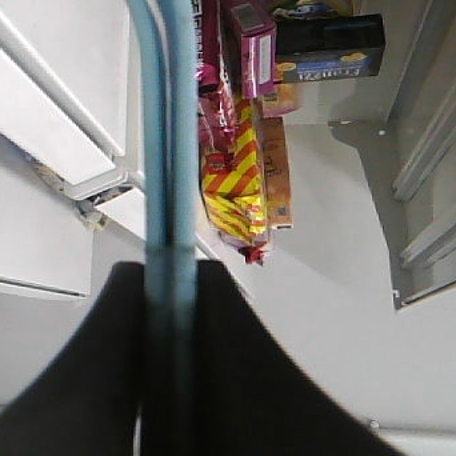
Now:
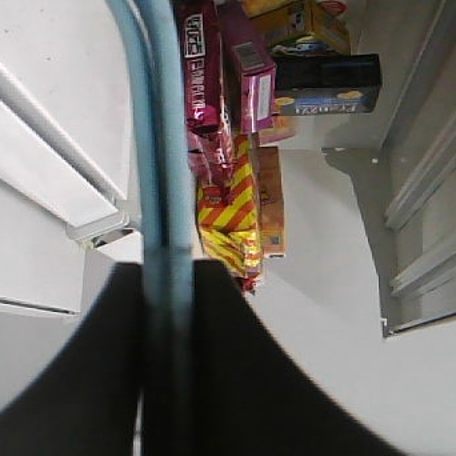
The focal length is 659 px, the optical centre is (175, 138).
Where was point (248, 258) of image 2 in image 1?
[254, 224]
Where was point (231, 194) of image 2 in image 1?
[234, 159]
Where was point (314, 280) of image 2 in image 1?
[323, 255]
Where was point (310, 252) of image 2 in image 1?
[318, 227]
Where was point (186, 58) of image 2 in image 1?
hidden
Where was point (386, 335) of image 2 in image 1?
[397, 307]
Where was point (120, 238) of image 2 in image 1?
[119, 195]
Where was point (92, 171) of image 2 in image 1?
[86, 120]
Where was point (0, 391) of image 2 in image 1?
[13, 376]
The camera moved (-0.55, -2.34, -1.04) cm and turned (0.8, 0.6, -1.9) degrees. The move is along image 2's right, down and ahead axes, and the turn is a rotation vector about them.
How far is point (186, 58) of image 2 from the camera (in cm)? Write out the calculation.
Match in image 1: hidden, so can't triangulate
Depth by eye ≈ 56.6 cm
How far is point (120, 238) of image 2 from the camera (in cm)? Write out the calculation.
Match in image 1: (119, 195)
Lens distortion: small
With the camera's turn undone = (119, 195) rotated by (-0.8, -0.6, 1.9) degrees = (110, 202)
Disparity in y = 202 - 238 = -36 px
Pixels from centre = 202 - 138 = 64 px
Depth = (focal length × move down - pixels from centre × move ahead) / disparity = (659 × (-2.34) - 64 × (-1.04)) / (-36) = (-1542.06 - (-66.56)) / (-36) = -1475.5 / (-36) = 41.0 cm
